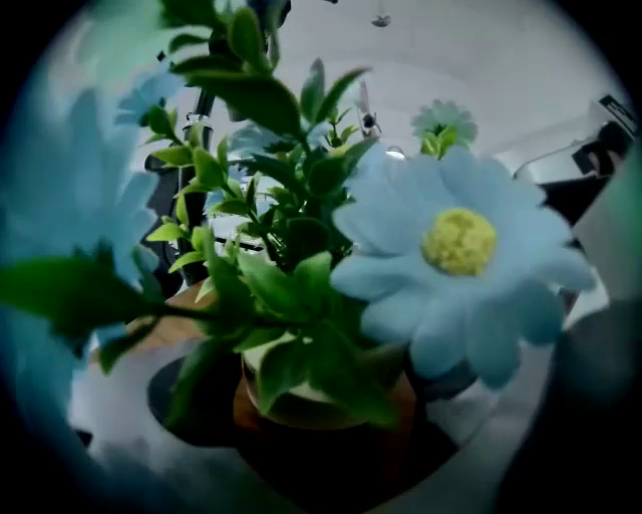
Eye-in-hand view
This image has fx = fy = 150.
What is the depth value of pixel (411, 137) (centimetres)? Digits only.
297.6
